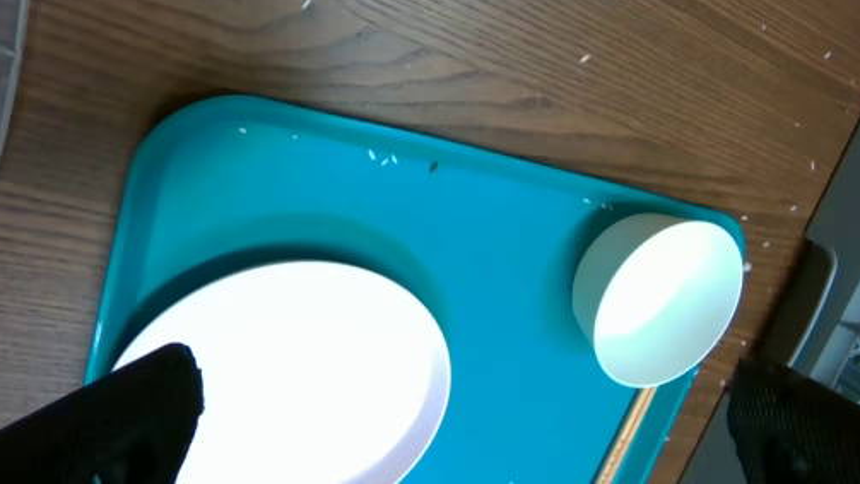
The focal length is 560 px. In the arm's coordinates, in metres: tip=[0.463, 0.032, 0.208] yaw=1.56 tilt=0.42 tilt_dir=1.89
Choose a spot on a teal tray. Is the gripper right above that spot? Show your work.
Teal tray: at (262, 187)
Going straight down, the gripper lands at: (304, 124)
Gap right in the picture ~ -0.022 m
Gap up in the picture ~ -0.031 m
Picture right, in the arm's axes = (cos(yaw), sin(yaw)) = (cos(1.56), sin(1.56)) = (0.011, 1.000)
Picture up, in the arm's axes = (-sin(yaw), cos(yaw)) = (-1.000, 0.011)
Move = gap right * picture right + gap up * picture up = -0.022 * (0.011, 1.000) + (-0.031) * (-1.000, 0.011) = (0.031, -0.022) m
New position = tip + move = (0.463, 0.032) + (0.031, -0.022) = (0.494, 0.010) m
Length of the move = sqrt(0.031**2 + (-0.022)**2) = 0.038 m
Lined up (within 0.02 m)? 0.038 >= 0.02, so no
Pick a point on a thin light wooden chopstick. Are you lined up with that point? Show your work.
Thin light wooden chopstick: at (642, 401)
Going straight down, the gripper lands at: (304, 124)
Gap right in the picture ~ 0.242 m
Gap up in the picture ~ -0.245 m
Picture right, in the arm's axes = (cos(yaw), sin(yaw)) = (cos(1.56), sin(1.56)) = (0.011, 1.000)
Picture up, in the arm's axes = (-sin(yaw), cos(yaw)) = (-1.000, 0.011)
Move = gap right * picture right + gap up * picture up = 0.242 * (0.011, 1.000) + (-0.245) * (-1.000, 0.011) = (0.248, 0.239) m
New position = tip + move = (0.463, 0.032) + (0.248, 0.239) = (0.711, 0.271) m
Length of the move = sqrt(0.248**2 + 0.239**2) = 0.344 m
Lined up (within 0.02 m)? 0.344 >= 0.02, so no
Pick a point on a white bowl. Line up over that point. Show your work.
White bowl: at (657, 289)
Going straight down, the gripper lands at: (304, 124)
Gap right in the picture ~ 0.235 m
Gap up in the picture ~ -0.139 m
Picture right, in the arm's axes = (cos(yaw), sin(yaw)) = (cos(1.56), sin(1.56)) = (0.011, 1.000)
Picture up, in the arm's axes = (-sin(yaw), cos(yaw)) = (-1.000, 0.011)
Move = gap right * picture right + gap up * picture up = 0.235 * (0.011, 1.000) + (-0.139) * (-1.000, 0.011) = (0.142, 0.233) m
New position = tip + move = (0.463, 0.032) + (0.142, 0.233) = (0.605, 0.265) m
Length of the move = sqrt(0.142**2 + 0.233**2) = 0.273 m
Lined up before moving (within 0.02 m)? 0.273 >= 0.02, so no
